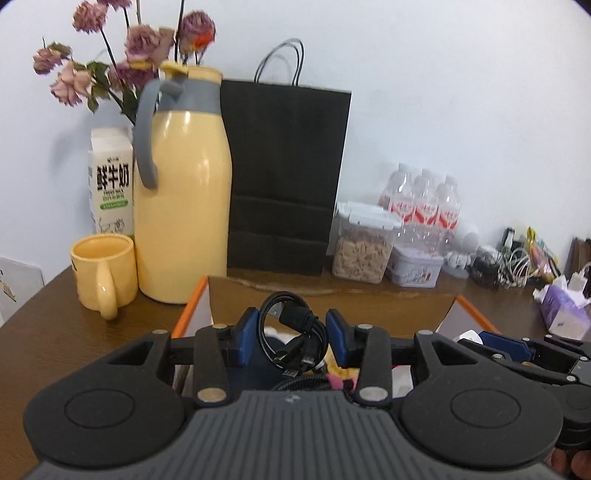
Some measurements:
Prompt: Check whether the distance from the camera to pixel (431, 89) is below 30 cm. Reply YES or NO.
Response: NO

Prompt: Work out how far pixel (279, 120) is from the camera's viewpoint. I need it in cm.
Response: Approximately 41.8 cm.

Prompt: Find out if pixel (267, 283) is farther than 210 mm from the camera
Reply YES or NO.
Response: YES

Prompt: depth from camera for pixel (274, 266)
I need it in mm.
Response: Roughly 490 mm from the viewpoint.

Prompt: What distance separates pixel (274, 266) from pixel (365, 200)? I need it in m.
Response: It's about 0.252 m.

